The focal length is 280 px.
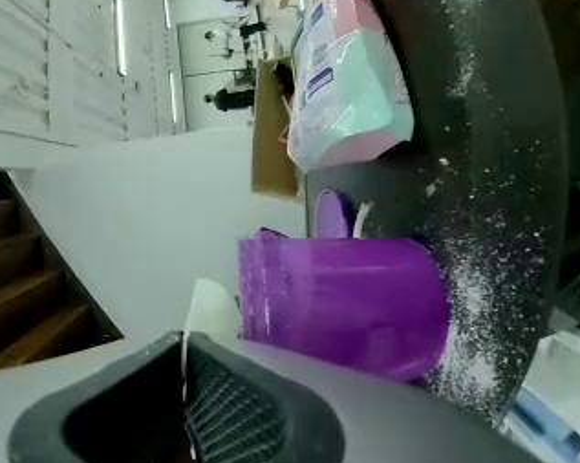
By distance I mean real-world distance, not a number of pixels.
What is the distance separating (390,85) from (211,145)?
147.7cm

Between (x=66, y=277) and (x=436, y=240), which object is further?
(x=66, y=277)

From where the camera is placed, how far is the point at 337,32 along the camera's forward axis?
0.24m

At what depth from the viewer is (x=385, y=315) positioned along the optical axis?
21.5 cm

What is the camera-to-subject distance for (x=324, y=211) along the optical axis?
1.672 ft

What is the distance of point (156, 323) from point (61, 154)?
4.815ft

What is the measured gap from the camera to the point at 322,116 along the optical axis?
25.2 centimetres

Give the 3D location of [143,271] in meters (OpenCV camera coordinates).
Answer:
(-0.833, 0.257, 1.455)

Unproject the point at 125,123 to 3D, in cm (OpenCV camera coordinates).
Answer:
(-218.0, -149.3, 311.6)

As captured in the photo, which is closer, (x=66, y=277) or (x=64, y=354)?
(x=64, y=354)

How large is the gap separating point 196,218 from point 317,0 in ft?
4.64

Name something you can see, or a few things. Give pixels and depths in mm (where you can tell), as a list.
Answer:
- bowl (348, 299): 210 mm
- spoon (198, 312)

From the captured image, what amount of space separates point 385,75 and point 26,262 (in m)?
1.79

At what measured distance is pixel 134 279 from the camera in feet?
4.73

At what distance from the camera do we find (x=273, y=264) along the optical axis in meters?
0.21

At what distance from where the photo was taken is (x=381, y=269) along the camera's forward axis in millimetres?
228

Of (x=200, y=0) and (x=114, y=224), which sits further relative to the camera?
(x=200, y=0)

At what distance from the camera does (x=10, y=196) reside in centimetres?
110.6
